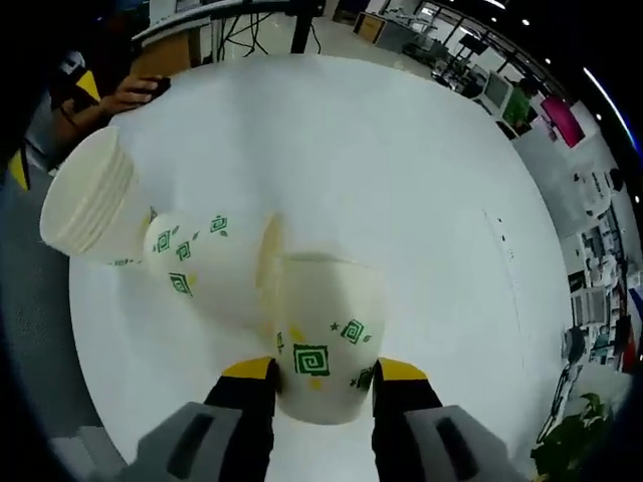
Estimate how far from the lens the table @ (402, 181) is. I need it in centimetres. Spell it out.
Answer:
twenty-three centimetres
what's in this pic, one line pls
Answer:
A two-jaw gripper is at a paper cup on a white table, with more cups to the left and an office-like room behind.
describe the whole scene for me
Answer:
Wide-angle view over a white tabletop in what looks like an office or lab, with desks and ceiling lights in the background. White paper cups with green spiral prints are on the left and centre, and a gripper with black and yellow fingers has one of them between its jaws. A person's hand is visible near the table edge at upper left.
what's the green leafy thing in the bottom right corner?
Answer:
A plant
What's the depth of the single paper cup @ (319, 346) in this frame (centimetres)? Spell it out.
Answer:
nine centimetres
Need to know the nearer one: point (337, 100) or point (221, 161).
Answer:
point (221, 161)
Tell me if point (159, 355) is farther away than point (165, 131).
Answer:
no
